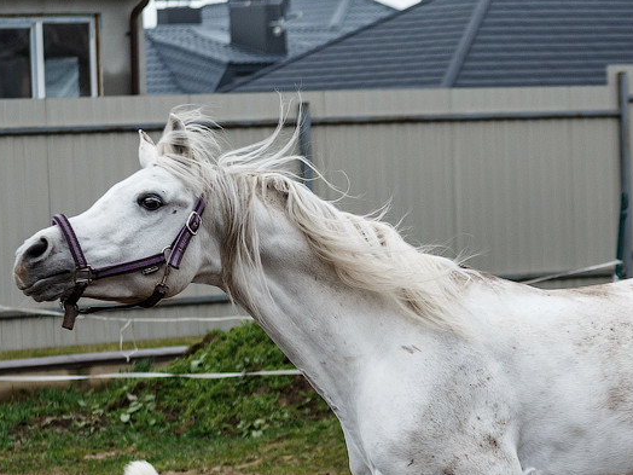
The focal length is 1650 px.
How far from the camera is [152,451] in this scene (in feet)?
39.9

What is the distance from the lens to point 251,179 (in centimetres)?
518

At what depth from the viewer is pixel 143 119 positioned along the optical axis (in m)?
15.3

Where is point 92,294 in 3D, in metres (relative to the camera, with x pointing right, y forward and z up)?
(-0.66, 4.90, -0.17)

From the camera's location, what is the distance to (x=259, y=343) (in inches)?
552

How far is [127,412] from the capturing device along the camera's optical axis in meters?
13.4

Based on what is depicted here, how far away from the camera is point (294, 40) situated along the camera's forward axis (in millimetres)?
46222

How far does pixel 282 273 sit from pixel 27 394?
9519 millimetres

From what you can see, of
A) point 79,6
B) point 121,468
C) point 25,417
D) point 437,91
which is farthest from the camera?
point 79,6

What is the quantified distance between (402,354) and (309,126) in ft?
34.8

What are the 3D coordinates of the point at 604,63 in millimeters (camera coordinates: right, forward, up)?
(4700, 27011, 2831)

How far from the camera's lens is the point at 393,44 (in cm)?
2855

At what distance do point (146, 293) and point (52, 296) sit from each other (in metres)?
0.30

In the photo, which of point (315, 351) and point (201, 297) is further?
point (201, 297)

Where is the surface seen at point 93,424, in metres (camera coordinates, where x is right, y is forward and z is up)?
(-1.79, 13.24, -1.50)

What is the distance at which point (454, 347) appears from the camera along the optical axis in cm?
512

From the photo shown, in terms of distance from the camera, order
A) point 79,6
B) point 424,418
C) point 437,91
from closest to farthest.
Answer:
point 424,418 < point 437,91 < point 79,6

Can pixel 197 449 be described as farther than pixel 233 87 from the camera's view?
No

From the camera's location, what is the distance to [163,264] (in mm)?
4941

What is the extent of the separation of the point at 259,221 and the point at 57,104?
10.2 meters

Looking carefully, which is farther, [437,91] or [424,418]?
[437,91]

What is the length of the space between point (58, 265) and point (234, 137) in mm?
10836

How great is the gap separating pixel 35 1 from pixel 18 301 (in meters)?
6.19
